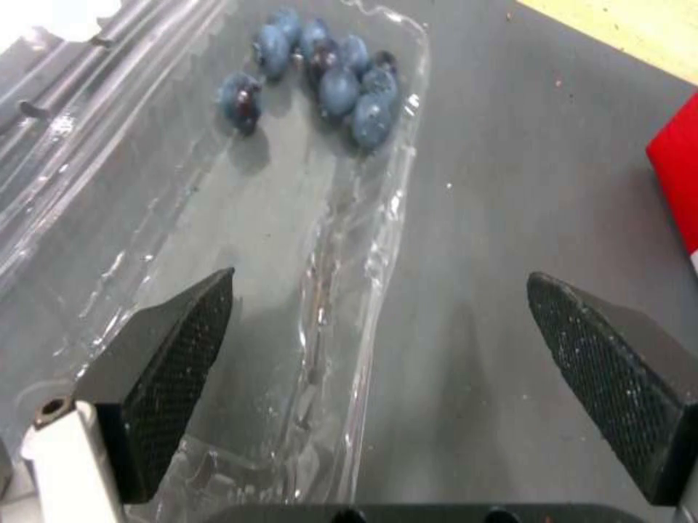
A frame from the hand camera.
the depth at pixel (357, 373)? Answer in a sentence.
Pixel (357, 373) lies at roughly 129mm from the camera.
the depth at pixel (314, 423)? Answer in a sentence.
Relative to the camera, pixel (314, 423) sits at a depth of 118mm.
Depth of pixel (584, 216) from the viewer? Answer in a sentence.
In camera coordinates, pixel (584, 216) has a depth of 194mm.
